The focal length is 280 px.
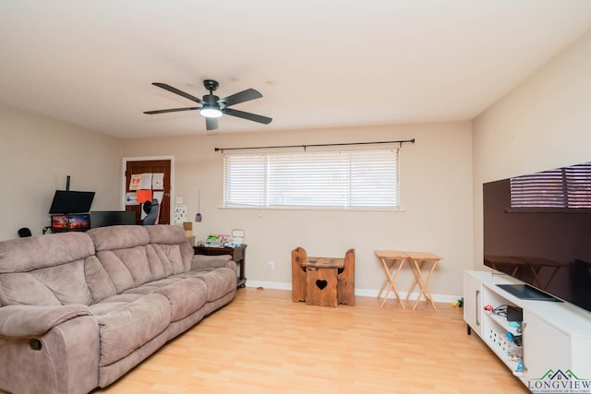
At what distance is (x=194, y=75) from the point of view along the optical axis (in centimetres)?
258

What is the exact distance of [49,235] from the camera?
8.18 ft

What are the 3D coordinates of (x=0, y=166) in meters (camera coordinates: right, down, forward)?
(-3.43, -0.35, 3.29)

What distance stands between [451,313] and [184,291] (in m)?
3.11

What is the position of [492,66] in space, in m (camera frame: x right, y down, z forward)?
(1.67, -1.10, 2.39)

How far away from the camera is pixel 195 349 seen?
2.55m

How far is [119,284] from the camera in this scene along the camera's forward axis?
9.40ft

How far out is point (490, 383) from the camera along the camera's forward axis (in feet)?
6.86

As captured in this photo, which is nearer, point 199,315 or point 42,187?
point 199,315

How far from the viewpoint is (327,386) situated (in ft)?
6.70

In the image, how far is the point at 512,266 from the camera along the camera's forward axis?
2.42m

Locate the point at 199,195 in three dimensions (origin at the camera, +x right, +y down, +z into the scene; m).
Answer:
(-1.62, -0.03, 4.73)

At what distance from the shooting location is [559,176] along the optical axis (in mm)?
1855

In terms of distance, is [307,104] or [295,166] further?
[295,166]

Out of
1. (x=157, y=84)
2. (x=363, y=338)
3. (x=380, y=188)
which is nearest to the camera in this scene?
(x=157, y=84)

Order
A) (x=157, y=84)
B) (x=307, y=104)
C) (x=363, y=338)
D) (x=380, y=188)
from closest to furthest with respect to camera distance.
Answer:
(x=157, y=84) → (x=363, y=338) → (x=307, y=104) → (x=380, y=188)

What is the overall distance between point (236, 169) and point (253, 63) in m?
2.44

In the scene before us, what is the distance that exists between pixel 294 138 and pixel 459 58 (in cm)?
252

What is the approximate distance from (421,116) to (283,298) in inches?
121

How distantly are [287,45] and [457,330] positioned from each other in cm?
320

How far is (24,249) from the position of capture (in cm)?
225

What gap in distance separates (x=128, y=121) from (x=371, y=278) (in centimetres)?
412

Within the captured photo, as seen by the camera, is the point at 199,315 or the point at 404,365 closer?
the point at 404,365
